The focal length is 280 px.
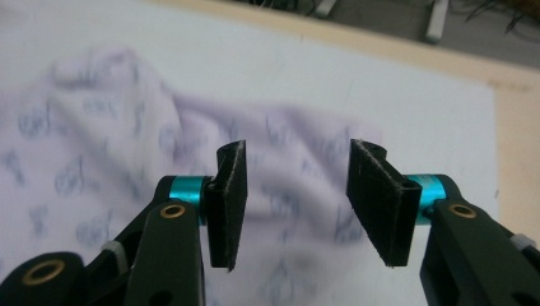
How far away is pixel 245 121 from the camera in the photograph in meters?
0.24

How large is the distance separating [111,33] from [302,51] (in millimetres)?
222

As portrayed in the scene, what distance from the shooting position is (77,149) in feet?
0.72

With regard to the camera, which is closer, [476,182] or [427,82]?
[476,182]

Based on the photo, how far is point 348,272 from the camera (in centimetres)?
16.6

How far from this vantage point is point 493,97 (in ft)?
0.84

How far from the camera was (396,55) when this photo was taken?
31.6cm

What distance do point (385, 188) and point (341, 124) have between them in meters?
0.17

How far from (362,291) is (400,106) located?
0.532 feet

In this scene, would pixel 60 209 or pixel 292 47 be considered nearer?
pixel 60 209

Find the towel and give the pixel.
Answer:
[191, 158]

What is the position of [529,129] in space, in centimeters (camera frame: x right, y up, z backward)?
(24.1, 2.2, -25.6)

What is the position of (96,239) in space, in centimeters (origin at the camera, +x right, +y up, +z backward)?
(-11.2, -5.6, -17.8)

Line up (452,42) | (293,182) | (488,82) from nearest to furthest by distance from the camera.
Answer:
(293,182) < (488,82) < (452,42)

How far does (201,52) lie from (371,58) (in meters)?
0.18

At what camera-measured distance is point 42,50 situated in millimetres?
300

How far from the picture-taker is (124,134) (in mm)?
229

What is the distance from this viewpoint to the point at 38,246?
0.575 feet
